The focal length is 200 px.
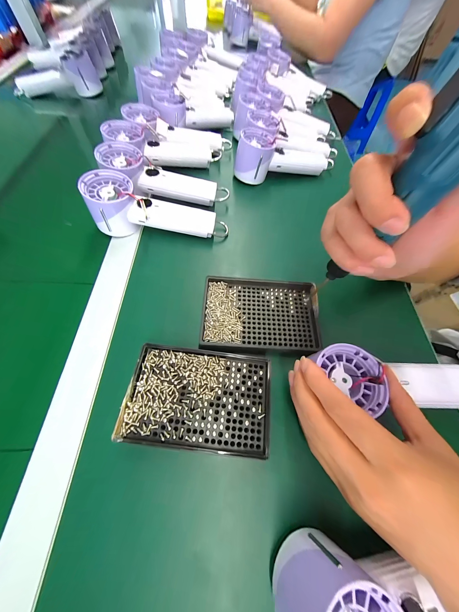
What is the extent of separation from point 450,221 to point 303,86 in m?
0.651

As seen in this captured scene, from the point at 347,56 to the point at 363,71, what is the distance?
9.3 cm

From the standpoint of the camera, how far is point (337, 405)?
14.7cm

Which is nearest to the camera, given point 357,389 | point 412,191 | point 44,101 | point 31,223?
point 412,191

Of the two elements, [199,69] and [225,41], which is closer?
[199,69]

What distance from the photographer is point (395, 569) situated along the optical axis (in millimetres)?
142

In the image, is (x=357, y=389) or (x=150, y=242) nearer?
(x=357, y=389)

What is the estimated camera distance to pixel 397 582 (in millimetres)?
136

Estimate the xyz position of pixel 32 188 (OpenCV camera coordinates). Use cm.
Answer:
(-70.3, -42.0, 71.2)

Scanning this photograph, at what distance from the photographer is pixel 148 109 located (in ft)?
1.185

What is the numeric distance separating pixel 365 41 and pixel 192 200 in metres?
0.889

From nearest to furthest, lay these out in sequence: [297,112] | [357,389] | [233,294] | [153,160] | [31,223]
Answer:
1. [357,389]
2. [233,294]
3. [153,160]
4. [297,112]
5. [31,223]

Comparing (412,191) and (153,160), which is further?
(153,160)

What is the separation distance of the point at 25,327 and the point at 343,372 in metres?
1.145

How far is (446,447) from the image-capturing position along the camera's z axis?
144mm

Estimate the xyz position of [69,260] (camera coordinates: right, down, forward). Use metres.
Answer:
(-0.706, -0.199, 0.883)

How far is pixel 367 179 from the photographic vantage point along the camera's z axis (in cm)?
12.4

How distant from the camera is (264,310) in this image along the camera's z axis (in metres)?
0.250

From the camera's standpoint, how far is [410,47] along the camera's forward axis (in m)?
1.213

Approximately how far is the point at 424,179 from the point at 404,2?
3.506 feet

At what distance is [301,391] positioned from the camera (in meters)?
0.176

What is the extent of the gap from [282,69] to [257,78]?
0.128 m

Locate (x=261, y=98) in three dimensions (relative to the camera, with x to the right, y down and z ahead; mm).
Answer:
(63, -415, 400)
